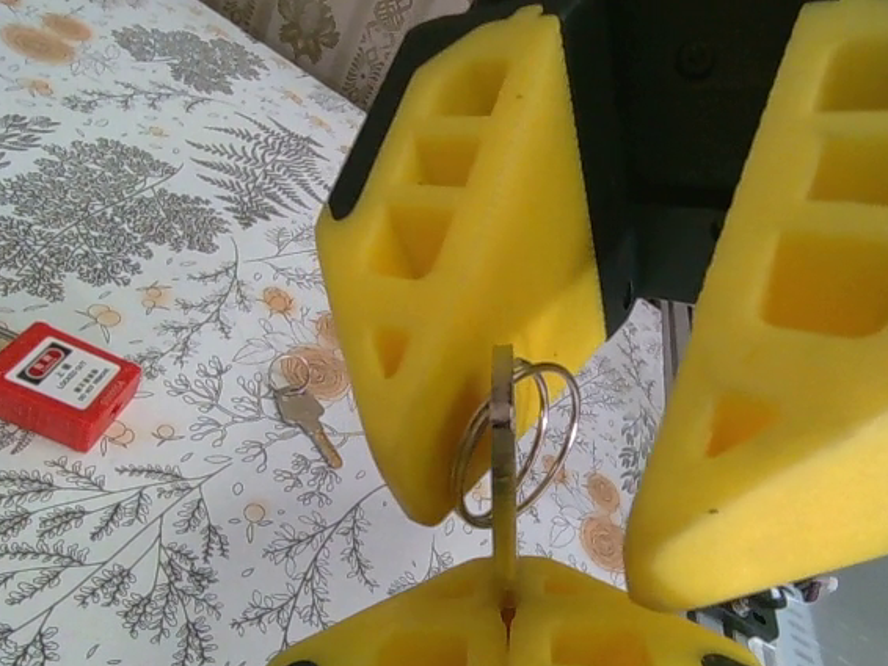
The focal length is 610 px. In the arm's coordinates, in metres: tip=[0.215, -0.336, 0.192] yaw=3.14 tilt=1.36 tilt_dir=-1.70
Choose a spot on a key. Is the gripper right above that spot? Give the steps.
Key: at (300, 409)
Going straight down, the gripper lands at: (508, 591)
Error right in the picture ~ -0.025 m
Error up in the picture ~ 0.180 m
Picture right, in the arm's axes = (cos(yaw), sin(yaw)) = (cos(3.14), sin(3.14)) = (-1.000, 0.002)
Picture up, in the arm's axes = (-sin(yaw), cos(yaw)) = (-0.002, -1.000)
Move = error right * picture right + error up * picture up = -0.025 * (-1.000, 0.002) + 0.180 * (-0.002, -1.000) = (0.025, -0.180) m
Target = tip + move = (0.215, -0.336) + (0.025, -0.180) = (0.240, -0.516) m
Length of the move = sqrt(0.025**2 + (-0.180)**2) = 0.182 m
Lined up (within 0.02 m)? 0.182 >= 0.02, so no
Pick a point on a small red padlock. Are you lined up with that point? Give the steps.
Small red padlock: at (57, 386)
Going straight down, the gripper lands at: (508, 591)
Error right in the picture ~ -0.118 m
Error up in the picture ~ 0.130 m
Picture right, in the arm's axes = (cos(yaw), sin(yaw)) = (cos(3.14), sin(3.14)) = (-1.000, 0.002)
Picture up, in the arm's axes = (-sin(yaw), cos(yaw)) = (-0.002, -1.000)
Move = error right * picture right + error up * picture up = -0.118 * (-1.000, 0.002) + 0.130 * (-0.002, -1.000) = (0.118, -0.130) m
Target = tip + move = (0.215, -0.336) + (0.118, -0.130) = (0.333, -0.466) m
Length of the move = sqrt(0.118**2 + (-0.130)**2) = 0.176 m
Lined up (within 0.02 m)? 0.176 >= 0.02, so no
